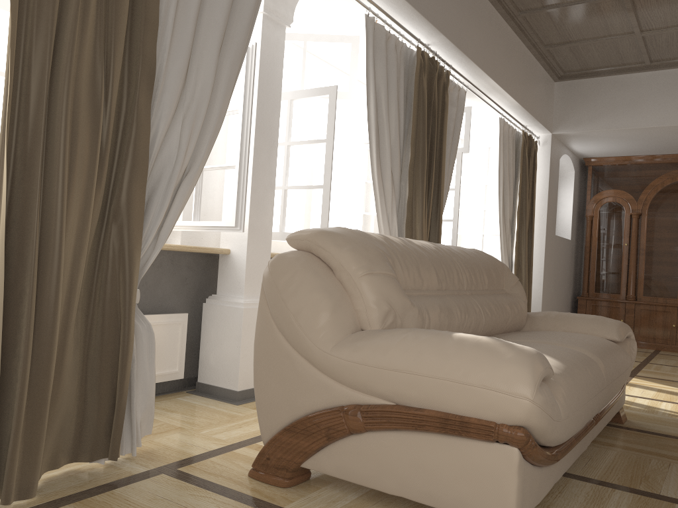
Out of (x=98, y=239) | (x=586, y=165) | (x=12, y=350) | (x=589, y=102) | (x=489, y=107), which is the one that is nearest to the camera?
(x=12, y=350)

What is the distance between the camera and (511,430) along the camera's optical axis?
1555mm

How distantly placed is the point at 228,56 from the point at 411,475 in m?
1.80

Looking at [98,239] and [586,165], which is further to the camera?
[586,165]

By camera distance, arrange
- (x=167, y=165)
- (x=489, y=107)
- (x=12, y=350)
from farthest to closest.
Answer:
(x=489, y=107) → (x=167, y=165) → (x=12, y=350)

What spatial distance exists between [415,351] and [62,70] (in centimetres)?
136

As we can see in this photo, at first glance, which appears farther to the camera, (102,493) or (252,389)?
(252,389)

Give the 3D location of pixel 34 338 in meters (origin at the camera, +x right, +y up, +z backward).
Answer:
(-0.90, -0.25, -1.74)

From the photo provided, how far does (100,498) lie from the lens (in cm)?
178

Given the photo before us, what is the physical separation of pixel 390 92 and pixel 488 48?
1.36 m

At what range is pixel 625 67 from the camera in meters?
5.80

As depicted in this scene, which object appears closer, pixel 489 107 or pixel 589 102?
pixel 489 107

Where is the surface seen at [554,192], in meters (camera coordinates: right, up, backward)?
(2.38, 0.68, -6.47)

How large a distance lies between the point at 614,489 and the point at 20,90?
2.39m

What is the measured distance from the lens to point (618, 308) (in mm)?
7108

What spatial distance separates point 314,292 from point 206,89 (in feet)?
3.20

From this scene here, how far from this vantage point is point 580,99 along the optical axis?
613 centimetres

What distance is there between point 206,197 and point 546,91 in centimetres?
413

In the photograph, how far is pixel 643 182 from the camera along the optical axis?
7059mm

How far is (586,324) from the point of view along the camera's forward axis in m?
3.13

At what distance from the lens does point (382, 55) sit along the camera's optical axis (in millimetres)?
3522

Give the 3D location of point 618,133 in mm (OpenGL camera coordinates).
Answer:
(2889, 1251, -6077)

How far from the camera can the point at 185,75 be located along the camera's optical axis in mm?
2259
